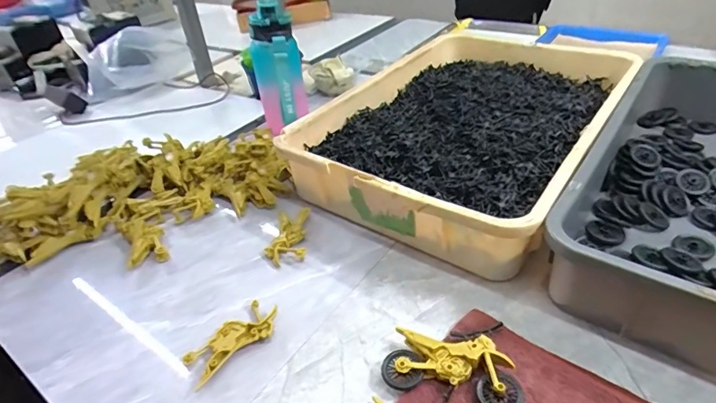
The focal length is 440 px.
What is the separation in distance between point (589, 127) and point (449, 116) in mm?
193

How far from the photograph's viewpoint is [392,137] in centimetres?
61.9

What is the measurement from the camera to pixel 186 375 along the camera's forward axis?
426 millimetres

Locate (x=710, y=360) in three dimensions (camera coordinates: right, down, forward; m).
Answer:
(0.299, 0.135, 0.371)

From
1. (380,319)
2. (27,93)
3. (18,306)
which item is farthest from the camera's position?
(27,93)

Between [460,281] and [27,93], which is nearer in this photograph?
[460,281]

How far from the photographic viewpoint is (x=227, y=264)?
54.2 cm

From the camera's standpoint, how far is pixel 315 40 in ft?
4.547

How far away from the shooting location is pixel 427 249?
0.517m

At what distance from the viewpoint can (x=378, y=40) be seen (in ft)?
3.938

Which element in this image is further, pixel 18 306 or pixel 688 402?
pixel 18 306

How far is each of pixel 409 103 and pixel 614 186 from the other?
325mm

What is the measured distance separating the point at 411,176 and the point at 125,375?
15.84 inches

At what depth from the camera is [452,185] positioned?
0.572 m

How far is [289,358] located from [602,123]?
47.2 centimetres

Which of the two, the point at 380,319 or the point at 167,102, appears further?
the point at 167,102

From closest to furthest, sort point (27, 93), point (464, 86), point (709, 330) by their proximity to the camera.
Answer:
point (709, 330), point (464, 86), point (27, 93)

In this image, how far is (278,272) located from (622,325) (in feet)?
1.188

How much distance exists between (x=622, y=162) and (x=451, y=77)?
0.311 m

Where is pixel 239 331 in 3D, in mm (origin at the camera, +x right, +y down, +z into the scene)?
(-121, 133, 448)

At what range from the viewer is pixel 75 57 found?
1.045 metres

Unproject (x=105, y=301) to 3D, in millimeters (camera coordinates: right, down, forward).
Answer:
(-296, 117, 511)

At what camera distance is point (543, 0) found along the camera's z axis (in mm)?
1457
